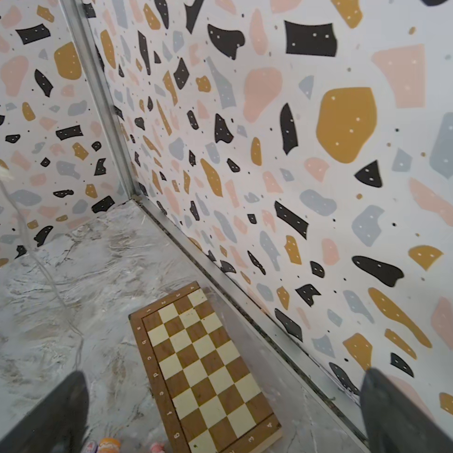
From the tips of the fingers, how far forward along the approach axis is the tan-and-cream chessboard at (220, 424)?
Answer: Measured along the approach axis, the fingertips are short of the tan-and-cream chessboard at (220, 424) by 16.0 centimeters.
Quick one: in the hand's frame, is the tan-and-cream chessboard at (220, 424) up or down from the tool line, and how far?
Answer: The up/down offset of the tan-and-cream chessboard at (220, 424) from the tool axis, in the end effector's frame, is 28.6 centimeters down.
